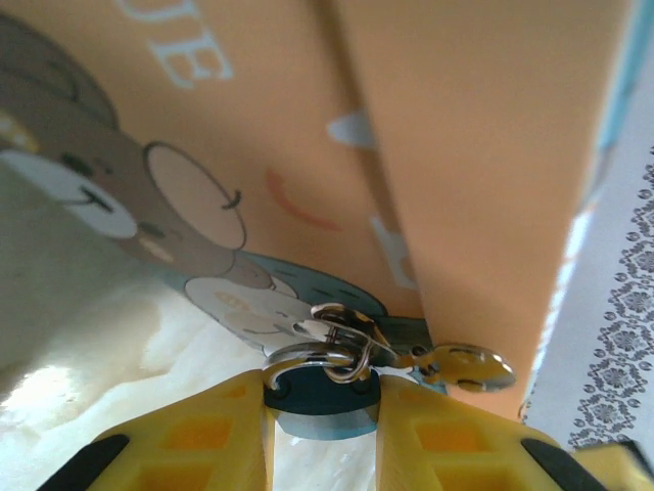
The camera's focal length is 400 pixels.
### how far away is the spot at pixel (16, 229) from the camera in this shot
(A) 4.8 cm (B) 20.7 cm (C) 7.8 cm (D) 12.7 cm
(C) 7.8 cm

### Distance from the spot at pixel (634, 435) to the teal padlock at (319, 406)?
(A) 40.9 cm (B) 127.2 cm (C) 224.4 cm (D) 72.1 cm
(D) 72.1 cm

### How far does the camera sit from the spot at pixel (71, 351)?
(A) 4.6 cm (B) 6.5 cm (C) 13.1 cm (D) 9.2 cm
(D) 9.2 cm

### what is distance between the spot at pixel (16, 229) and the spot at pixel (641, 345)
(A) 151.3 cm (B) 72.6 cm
(B) 72.6 cm

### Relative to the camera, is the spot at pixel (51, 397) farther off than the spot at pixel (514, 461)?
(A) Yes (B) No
(A) Yes

